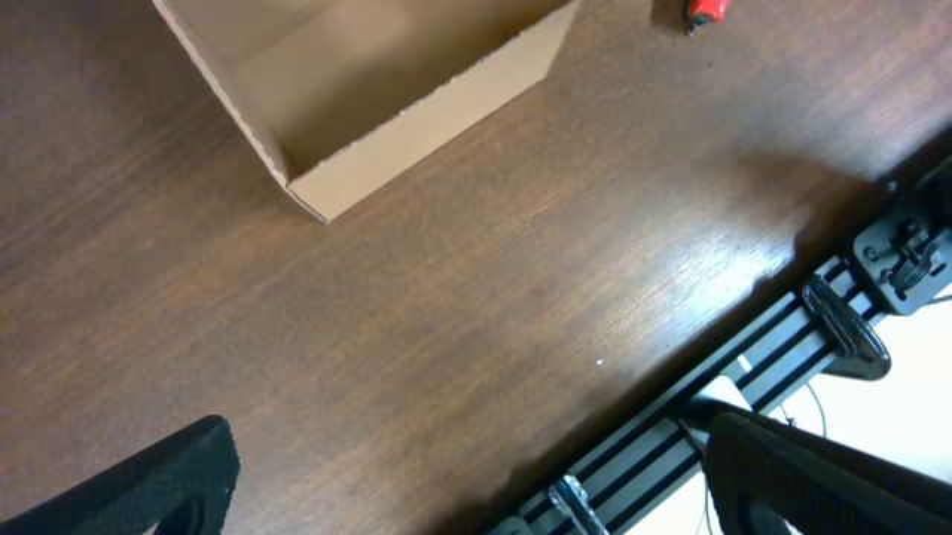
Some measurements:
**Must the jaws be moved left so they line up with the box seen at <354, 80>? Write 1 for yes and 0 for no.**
1

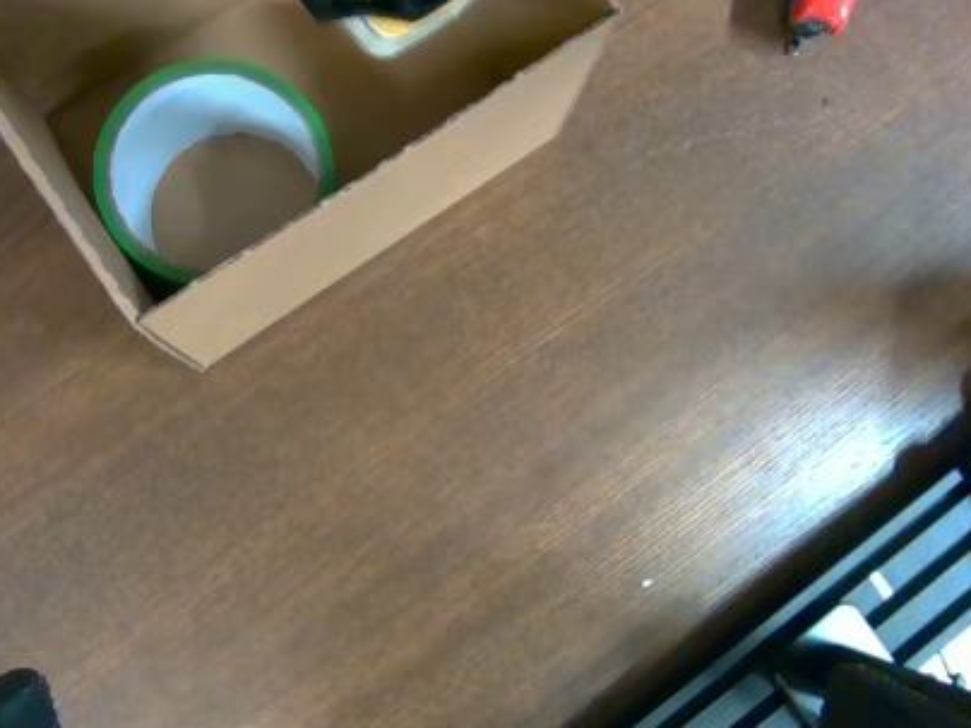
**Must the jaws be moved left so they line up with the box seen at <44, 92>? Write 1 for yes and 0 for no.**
1

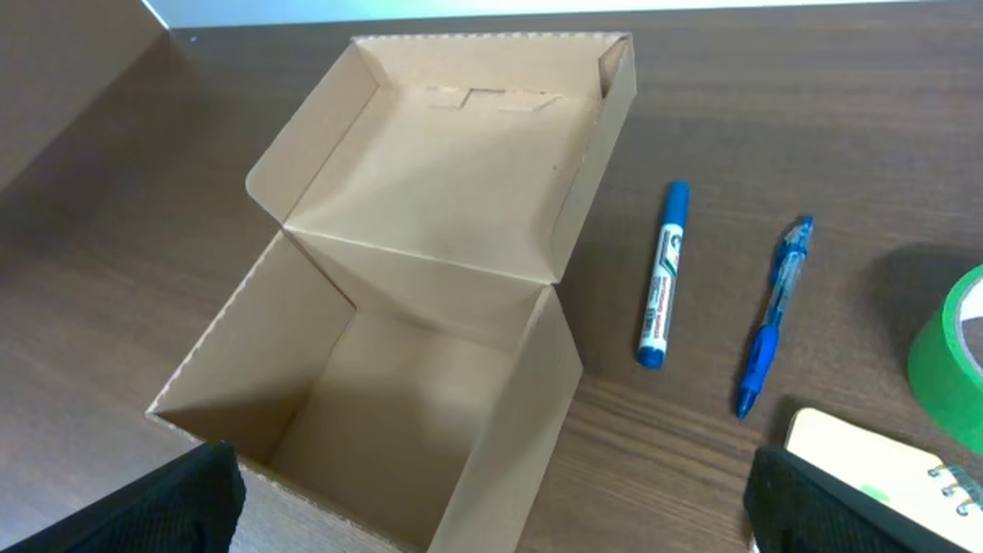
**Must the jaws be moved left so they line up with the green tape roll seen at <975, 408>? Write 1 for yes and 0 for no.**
0

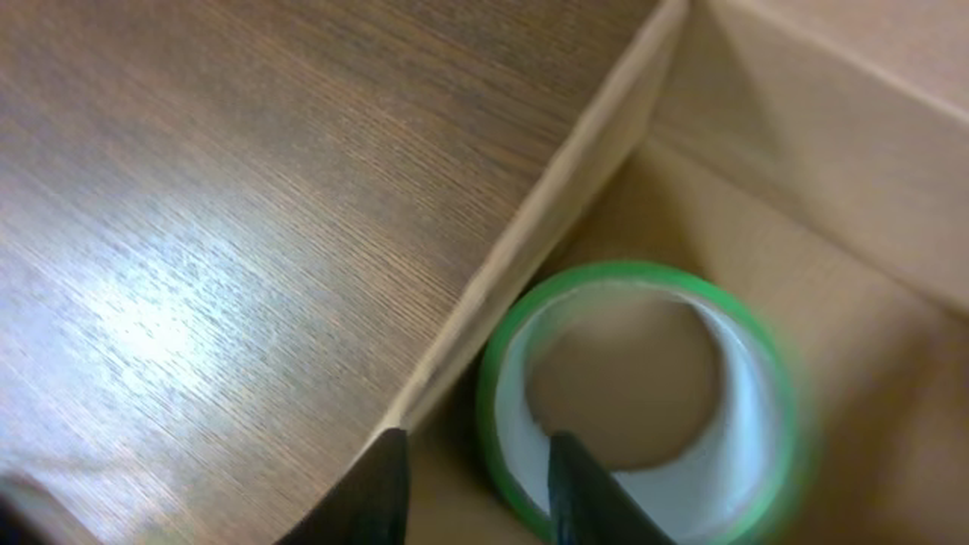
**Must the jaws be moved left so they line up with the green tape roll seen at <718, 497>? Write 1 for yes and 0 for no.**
0

